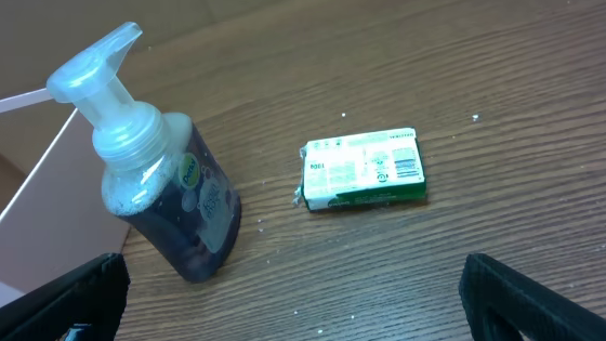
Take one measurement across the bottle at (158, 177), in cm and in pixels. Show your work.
Physical span ≈ 16.8 cm
Edge pixels: (83, 50), (215, 272)
Apparent span = √((215 − 83)² + (272 − 50)²) = 258 px
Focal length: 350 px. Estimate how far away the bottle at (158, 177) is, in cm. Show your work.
Distance = focal length × physical span ÷ apparent span = 350 × 16.8 ÷ 258 = 22.8 cm
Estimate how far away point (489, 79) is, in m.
0.321
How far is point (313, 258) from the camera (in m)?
0.247
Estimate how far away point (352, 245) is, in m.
0.245
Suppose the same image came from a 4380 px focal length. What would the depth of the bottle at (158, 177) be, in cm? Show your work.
Distance = focal length × physical span ÷ apparent span = 4380 × 16.8 ÷ 258 = 285.2 cm
